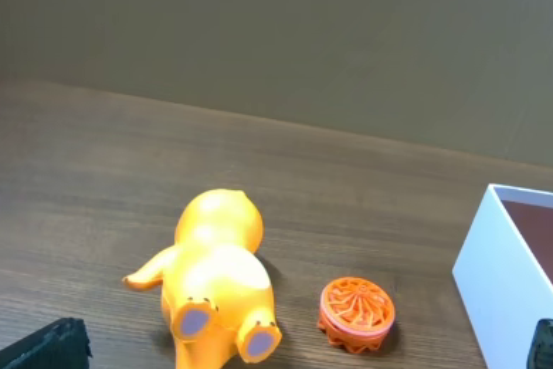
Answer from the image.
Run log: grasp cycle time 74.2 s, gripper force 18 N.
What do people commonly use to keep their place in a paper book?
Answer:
A bookmark
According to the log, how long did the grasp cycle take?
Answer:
74.2 s
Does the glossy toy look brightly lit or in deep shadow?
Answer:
Brightly lit
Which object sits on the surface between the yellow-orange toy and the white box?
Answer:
A small orange ridged object sits between them.
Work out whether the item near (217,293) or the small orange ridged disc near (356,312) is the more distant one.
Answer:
The small orange ridged disc
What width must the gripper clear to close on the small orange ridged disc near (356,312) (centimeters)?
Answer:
5.2 centimetres
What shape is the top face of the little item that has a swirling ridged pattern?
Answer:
Round
